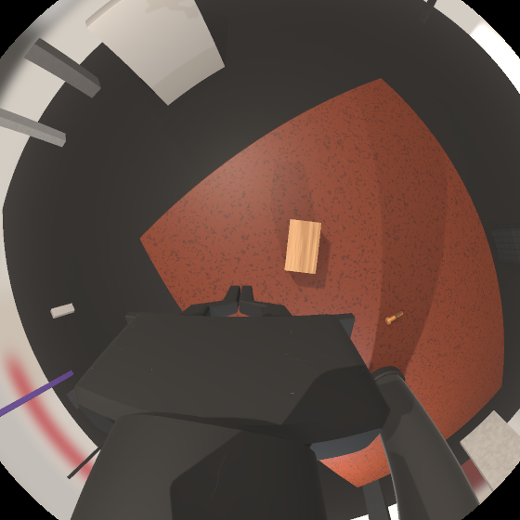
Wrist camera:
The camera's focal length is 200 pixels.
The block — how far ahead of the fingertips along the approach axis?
About 115 mm.
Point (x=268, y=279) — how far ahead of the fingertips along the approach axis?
About 153 mm.
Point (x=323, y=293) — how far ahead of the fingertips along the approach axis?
About 136 mm.
